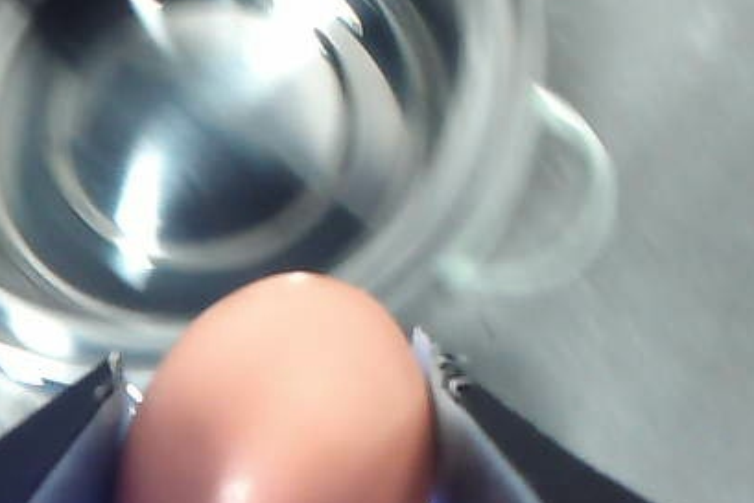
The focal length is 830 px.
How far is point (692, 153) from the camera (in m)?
0.400
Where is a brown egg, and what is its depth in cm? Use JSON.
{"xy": [279, 459], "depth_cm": 10.2}
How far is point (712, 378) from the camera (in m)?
0.378
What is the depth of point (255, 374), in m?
0.110
